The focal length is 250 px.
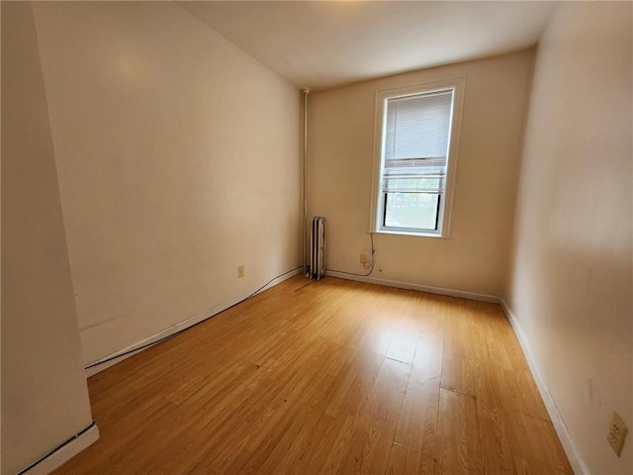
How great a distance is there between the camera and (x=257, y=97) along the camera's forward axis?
8.62 feet

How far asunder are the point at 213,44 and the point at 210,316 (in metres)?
2.32

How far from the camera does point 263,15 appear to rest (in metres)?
1.91

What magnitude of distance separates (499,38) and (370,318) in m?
2.65

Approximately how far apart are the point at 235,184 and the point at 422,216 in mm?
2147

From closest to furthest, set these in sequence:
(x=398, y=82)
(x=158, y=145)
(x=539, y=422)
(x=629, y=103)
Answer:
(x=629, y=103) → (x=539, y=422) → (x=158, y=145) → (x=398, y=82)

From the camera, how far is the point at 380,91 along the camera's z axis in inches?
116

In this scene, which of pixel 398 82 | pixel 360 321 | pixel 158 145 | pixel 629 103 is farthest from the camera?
pixel 398 82

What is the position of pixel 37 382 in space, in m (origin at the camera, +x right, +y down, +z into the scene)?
(-1.06, 0.55, 0.96)

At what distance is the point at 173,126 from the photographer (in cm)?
187

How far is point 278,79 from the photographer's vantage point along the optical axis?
2906 millimetres

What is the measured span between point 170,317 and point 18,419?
1.07 metres

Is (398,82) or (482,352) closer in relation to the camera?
(482,352)

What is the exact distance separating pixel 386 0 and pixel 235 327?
268 centimetres

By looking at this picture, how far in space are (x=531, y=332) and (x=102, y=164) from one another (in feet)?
9.82

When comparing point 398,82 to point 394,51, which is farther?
point 398,82

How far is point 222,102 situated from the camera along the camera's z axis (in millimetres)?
2232

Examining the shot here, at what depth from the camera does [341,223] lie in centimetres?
340

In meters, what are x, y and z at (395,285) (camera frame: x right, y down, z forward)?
(0.99, 0.60, 3.20)

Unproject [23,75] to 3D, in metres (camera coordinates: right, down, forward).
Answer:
(-1.00, -0.55, 0.87)

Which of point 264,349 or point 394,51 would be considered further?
point 394,51

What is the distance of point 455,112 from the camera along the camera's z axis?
2639 mm

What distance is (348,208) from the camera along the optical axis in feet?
10.9
